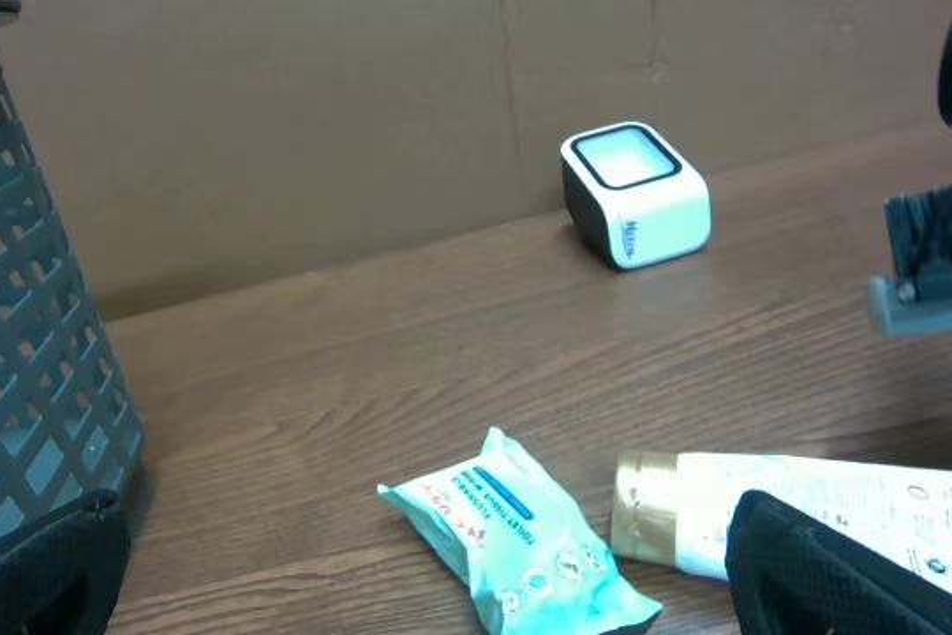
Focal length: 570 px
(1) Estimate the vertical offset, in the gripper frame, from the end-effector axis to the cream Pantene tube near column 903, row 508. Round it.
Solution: Down by 8 cm.
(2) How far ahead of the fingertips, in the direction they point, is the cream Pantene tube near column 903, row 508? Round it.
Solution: Approx. 8 cm.
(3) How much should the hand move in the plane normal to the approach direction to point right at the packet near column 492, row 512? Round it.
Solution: Right by 3 cm and down by 12 cm.
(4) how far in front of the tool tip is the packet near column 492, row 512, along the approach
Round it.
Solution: Approx. 12 cm.
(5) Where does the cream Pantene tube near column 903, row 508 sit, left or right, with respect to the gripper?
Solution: Right.
